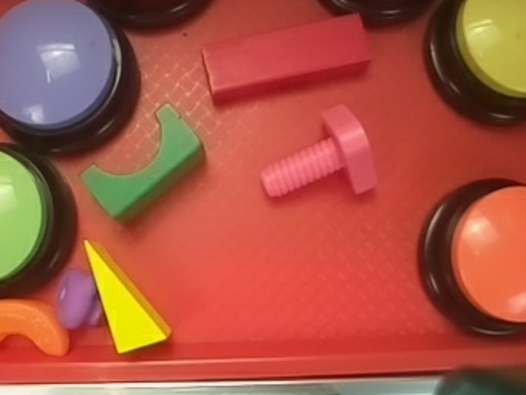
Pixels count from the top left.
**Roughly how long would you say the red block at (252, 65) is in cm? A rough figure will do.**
9 cm

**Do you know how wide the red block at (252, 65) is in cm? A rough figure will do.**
3 cm

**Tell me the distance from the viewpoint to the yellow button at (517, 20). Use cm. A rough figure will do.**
26 cm

